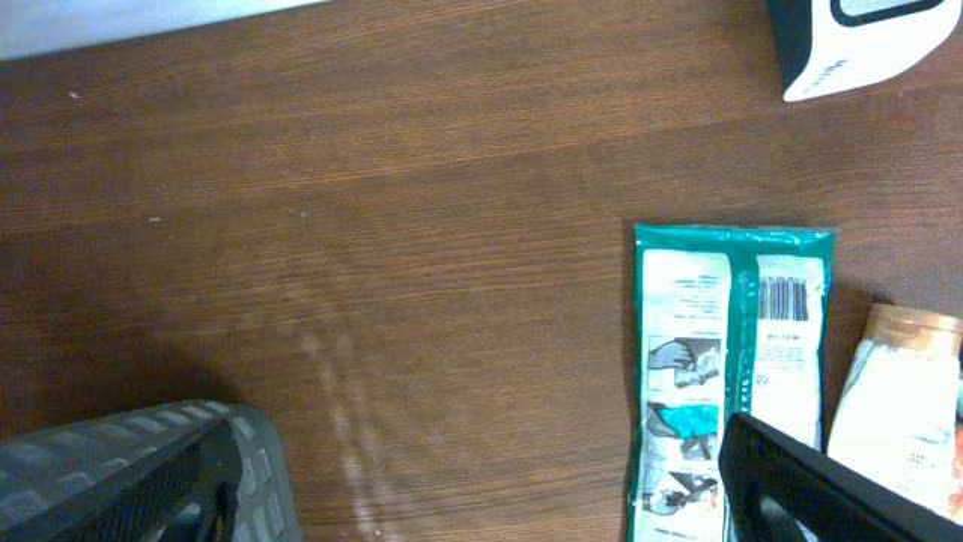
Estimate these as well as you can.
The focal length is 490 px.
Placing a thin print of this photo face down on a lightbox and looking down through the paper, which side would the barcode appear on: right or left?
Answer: left
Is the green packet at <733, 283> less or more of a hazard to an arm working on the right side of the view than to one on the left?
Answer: more
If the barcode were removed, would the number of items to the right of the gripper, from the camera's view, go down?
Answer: yes
